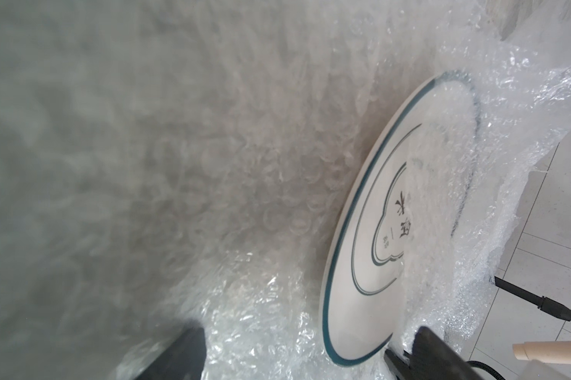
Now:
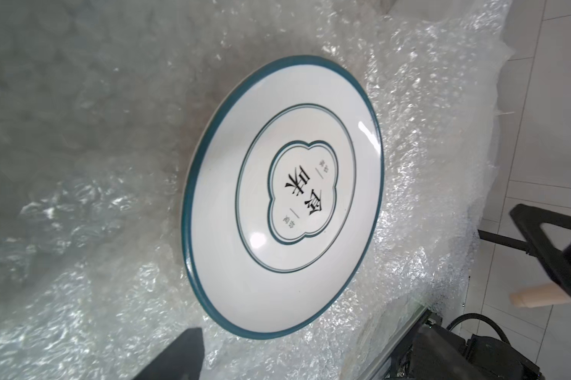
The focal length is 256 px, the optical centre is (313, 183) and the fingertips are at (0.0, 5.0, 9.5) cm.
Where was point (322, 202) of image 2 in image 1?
[411, 226]
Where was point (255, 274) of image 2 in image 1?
[348, 293]
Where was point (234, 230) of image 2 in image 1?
[351, 242]
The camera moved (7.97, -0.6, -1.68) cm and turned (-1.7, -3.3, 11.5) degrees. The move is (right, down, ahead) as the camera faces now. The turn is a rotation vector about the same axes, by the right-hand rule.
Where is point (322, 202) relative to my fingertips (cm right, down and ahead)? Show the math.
Match in image 1: (411, 226)
Lens distortion: small
Without the rotation = (411, 226) rotated by (1.7, 3.3, -11.5) degrees = (434, 197)
Parallax in x = 434 − 322 = 112 px
Pixels from centre = 434 − 313 = 121 px
Depth = (focal length × move right − pixels from centre × move ahead) / parallax = (256 × 7.97 − 121 × (-1.68)) / 112 = (2040.32 − (-203.28)) / 112 = 2243.6 / 112 = 20.0 cm
Right of the camera = (x − centre x) × depth / focal length = (322 − 313) × 20.0 / 256 = 0.7 cm
Down from the camera = (y − centre y) × depth / focal length = (202 − 183) × 20.0 / 256 = 1.5 cm
From the fingertips = (right, down, depth) − fingertips = (0.7, 1.5, 20.0) − (0.0, 5.0, 9.5) = (0.7, -3.5, 10.5) cm
Between the fingers? no
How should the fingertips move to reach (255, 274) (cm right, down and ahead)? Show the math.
Match in image 1: (348, 293)
Lens distortion: small
Without the rotation = (348, 293) rotated by (1.7, 3.3, -11.5) degrees = (383, 275)
Parallax in x = 383 − 255 = 128 px
Pixels from centre = 383 − 313 = 70 px
Depth = (focal length × move right − pixels from centre × move ahead) / parallax = (256 × 7.97 − 70 × (-1.68)) / 128 = (2040.32 − (-117.6)) / 128 = 2157.92 / 128 = 16.9 cm
Right of the camera ≈ -3.8 cm
Down from the camera ≈ 5.6 cm
From the fingertips = (right, down, depth) − fingertips = (-3.8, 5.6, 16.9) − (0.0, 5.0, 9.5) = (-3.8, 0.6, 7.4) cm
Between the fingers? no
